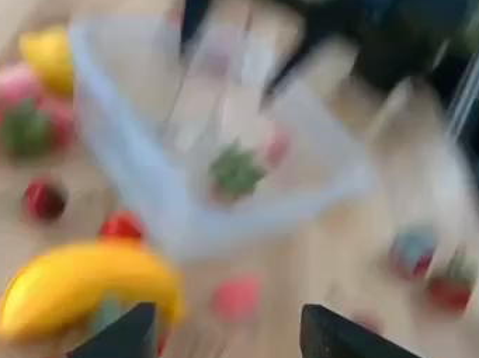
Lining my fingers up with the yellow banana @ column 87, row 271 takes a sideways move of six centimetres left.
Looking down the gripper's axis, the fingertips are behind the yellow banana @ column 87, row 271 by nine centimetres.
